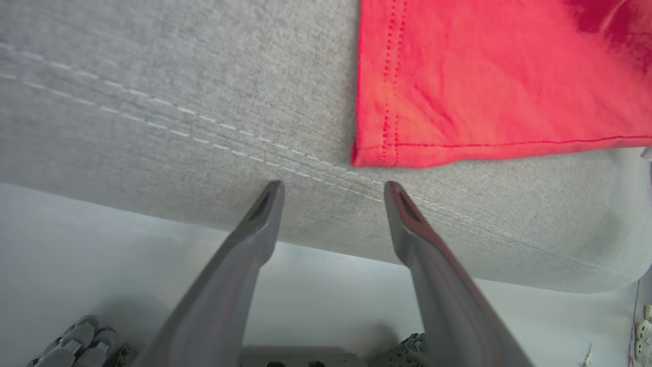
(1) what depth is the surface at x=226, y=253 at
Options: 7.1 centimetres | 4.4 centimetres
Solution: 7.1 centimetres
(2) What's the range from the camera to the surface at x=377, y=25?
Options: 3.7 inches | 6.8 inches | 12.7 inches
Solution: 3.7 inches
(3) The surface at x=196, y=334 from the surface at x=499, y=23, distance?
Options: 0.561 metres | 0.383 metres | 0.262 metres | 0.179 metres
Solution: 0.179 metres
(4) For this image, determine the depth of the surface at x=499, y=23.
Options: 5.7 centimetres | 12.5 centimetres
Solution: 12.5 centimetres
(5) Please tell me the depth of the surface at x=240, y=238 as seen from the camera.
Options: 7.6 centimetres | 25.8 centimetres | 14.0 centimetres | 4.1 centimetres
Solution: 7.6 centimetres
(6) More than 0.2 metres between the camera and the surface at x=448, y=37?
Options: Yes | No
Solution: No
